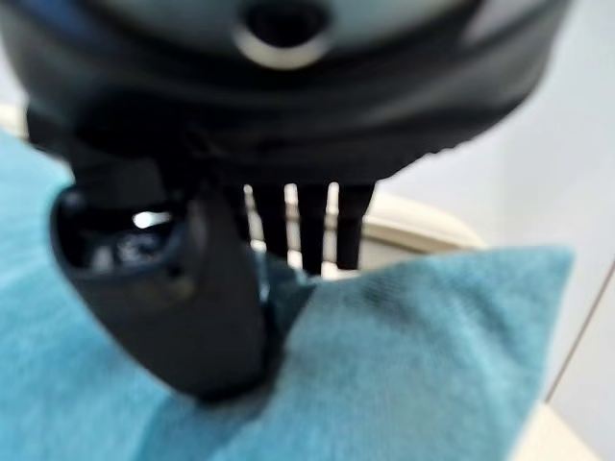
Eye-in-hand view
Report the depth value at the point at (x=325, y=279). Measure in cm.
Around 11.4 centimetres.

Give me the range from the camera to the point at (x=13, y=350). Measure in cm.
Around 11.1 centimetres.

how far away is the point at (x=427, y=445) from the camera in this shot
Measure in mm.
Around 83 millimetres.

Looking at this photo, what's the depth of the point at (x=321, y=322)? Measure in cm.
Around 9.7 centimetres.

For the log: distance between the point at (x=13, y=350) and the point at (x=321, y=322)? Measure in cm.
Around 11.9 centimetres.

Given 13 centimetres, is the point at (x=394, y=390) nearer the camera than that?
Yes.

